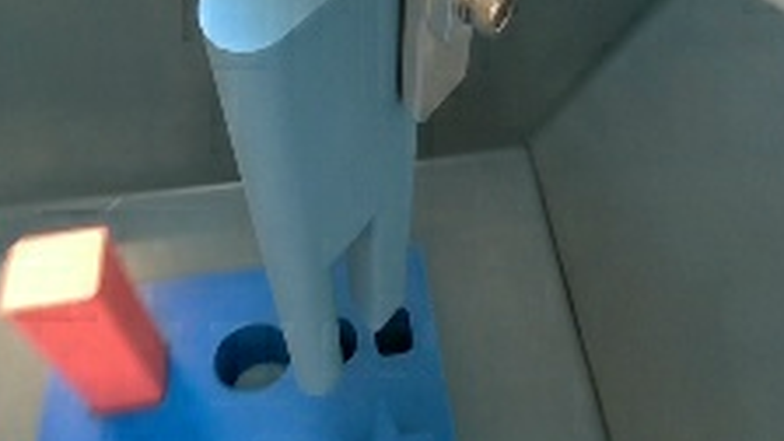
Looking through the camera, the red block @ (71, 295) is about 22.8 cm away.
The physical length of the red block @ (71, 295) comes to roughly 9.8 cm.
